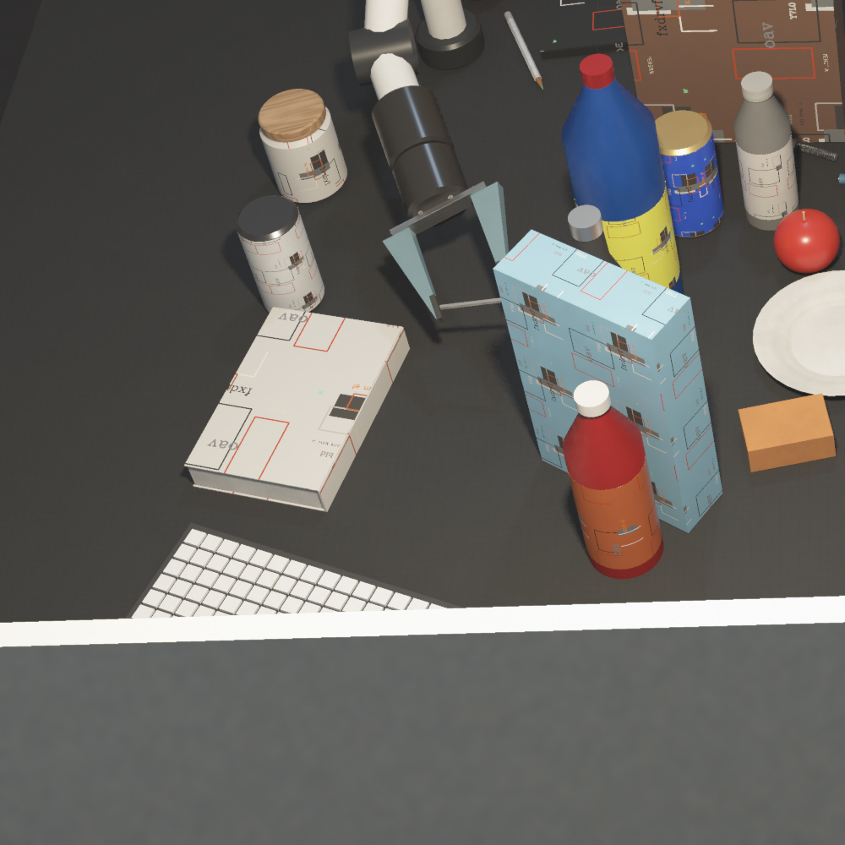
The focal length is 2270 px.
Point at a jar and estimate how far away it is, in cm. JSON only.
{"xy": [302, 145], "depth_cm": 241.2}
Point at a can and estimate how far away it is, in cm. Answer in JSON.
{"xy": [690, 172], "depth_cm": 225.4}
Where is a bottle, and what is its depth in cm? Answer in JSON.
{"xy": [621, 173], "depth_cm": 209.4}
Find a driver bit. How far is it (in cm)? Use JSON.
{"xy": [470, 303], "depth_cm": 219.2}
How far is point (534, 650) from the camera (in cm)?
147.6
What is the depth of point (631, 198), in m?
2.119
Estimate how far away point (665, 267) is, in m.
2.203
